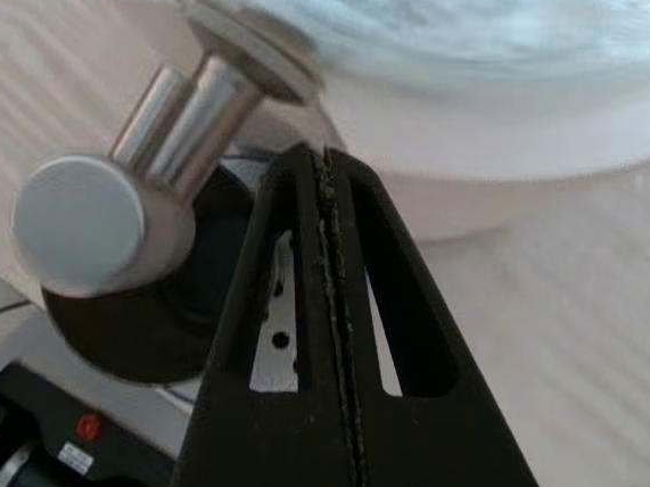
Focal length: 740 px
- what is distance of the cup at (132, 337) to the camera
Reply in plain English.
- In camera coordinates, the cup at (132, 337) has a depth of 8.8 inches.
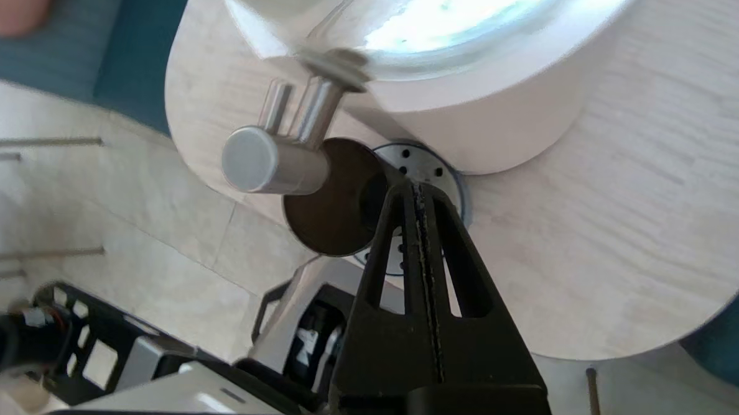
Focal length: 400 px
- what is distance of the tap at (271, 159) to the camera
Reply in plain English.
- In camera coordinates, the tap at (271, 159) has a depth of 6.0 inches.
